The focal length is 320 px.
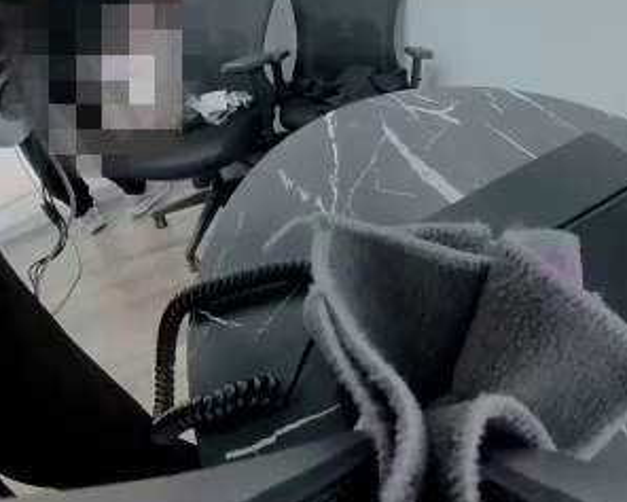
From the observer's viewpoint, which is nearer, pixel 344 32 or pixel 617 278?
pixel 617 278

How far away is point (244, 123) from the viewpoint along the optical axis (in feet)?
3.793

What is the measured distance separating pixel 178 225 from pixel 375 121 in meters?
1.388

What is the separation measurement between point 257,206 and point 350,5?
1.441 meters

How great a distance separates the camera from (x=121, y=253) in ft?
4.980

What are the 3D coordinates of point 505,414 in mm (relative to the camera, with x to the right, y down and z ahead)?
(53, 48, 74)

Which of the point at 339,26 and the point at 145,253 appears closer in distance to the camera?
the point at 339,26

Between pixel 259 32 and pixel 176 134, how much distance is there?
0.488 metres

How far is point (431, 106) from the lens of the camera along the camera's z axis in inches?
16.60

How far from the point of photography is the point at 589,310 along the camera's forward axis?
75 mm

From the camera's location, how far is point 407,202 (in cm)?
26.4

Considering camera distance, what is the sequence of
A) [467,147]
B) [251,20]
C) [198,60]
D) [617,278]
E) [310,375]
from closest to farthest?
[617,278]
[310,375]
[467,147]
[251,20]
[198,60]

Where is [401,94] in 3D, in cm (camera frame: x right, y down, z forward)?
(12.6, -25.0, 46.9)

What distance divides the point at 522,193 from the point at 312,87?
1330mm

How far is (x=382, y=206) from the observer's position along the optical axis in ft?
0.865

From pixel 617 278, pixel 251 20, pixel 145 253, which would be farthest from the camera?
pixel 145 253

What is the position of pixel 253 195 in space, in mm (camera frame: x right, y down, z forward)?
(-55, -49, 299)

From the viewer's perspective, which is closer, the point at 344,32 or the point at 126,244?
the point at 344,32

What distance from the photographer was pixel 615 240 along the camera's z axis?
9.7 centimetres

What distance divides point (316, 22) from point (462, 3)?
0.647 m

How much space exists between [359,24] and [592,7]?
3.356ft

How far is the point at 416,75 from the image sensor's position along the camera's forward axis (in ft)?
3.927

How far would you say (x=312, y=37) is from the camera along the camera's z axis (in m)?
1.334
